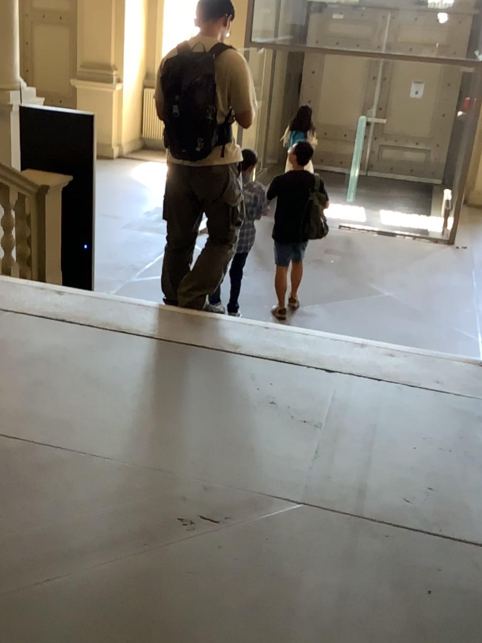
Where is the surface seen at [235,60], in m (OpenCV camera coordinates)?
(-0.03, -1.31, 3.87)

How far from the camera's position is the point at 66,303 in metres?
3.86

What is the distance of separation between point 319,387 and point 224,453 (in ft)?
2.24

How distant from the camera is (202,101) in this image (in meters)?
3.77

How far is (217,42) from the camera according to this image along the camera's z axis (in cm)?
378

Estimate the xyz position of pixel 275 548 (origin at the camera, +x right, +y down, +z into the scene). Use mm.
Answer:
(102, 670, 2329)

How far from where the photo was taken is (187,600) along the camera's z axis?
210 cm

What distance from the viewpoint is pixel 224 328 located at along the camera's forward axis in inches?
149

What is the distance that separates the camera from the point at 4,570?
2121 millimetres

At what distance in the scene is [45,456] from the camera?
2657 millimetres

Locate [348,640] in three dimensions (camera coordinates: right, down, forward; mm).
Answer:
(274, 810, 2024)

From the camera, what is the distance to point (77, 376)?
3.22 m

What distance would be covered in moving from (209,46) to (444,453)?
7.25ft

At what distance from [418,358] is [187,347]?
1069mm

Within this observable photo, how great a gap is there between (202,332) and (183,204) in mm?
798

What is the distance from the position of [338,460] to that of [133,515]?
2.60 ft

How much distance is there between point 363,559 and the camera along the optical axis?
2.32 meters

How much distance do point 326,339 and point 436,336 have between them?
1.30 meters
